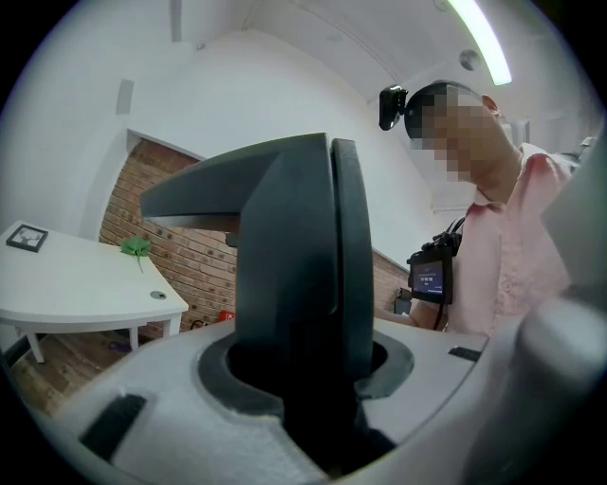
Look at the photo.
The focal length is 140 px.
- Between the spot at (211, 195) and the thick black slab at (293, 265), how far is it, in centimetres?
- 6.8 centimetres.
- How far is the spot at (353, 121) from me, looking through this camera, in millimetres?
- 1181 millimetres.
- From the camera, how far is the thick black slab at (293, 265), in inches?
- 2.4 inches.
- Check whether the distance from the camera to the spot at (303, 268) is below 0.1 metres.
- Yes.
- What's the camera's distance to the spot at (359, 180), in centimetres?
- 6.9 centimetres.
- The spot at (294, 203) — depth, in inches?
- 2.6 inches.
